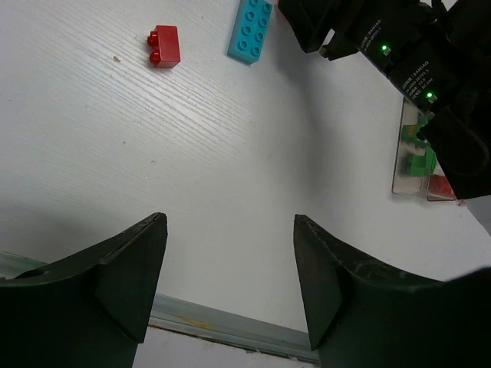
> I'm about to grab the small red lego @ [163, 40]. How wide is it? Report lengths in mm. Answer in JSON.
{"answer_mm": 26}
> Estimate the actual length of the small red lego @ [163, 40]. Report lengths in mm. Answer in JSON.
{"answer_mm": 37}
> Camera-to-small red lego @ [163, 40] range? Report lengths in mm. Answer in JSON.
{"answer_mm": 275}
